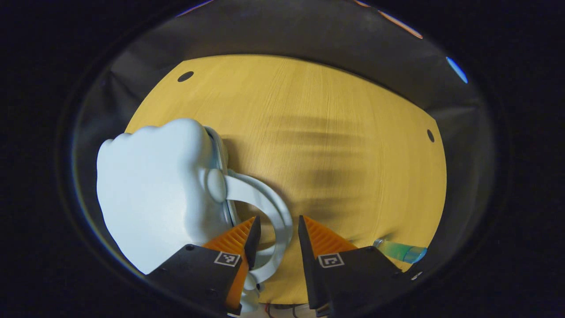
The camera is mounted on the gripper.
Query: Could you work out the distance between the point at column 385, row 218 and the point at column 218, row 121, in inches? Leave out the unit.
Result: 13.8
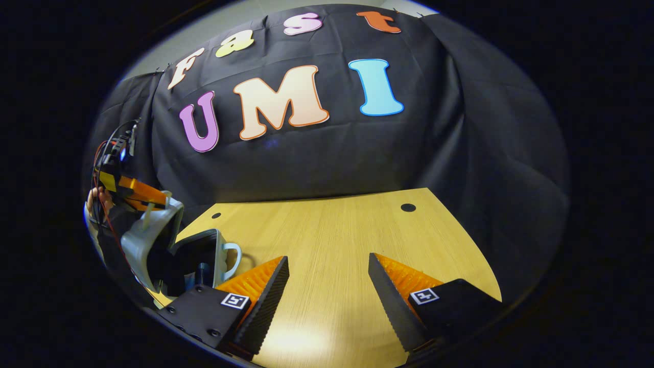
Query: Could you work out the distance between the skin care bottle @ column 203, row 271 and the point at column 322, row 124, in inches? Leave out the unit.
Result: 25.5
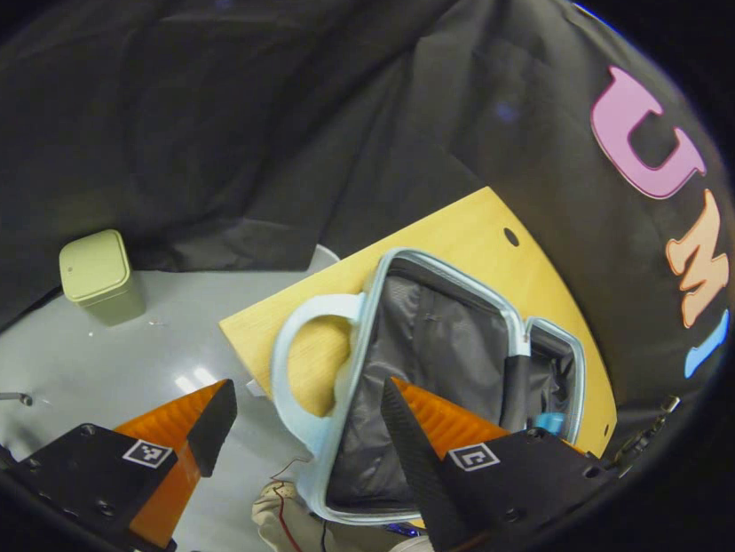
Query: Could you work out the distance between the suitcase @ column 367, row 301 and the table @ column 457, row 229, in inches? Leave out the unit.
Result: 12.9
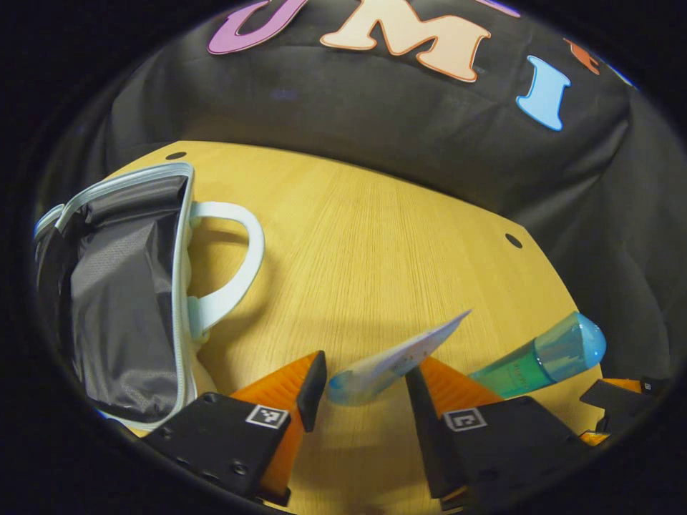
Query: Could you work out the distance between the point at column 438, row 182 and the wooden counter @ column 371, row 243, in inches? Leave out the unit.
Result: 12.5
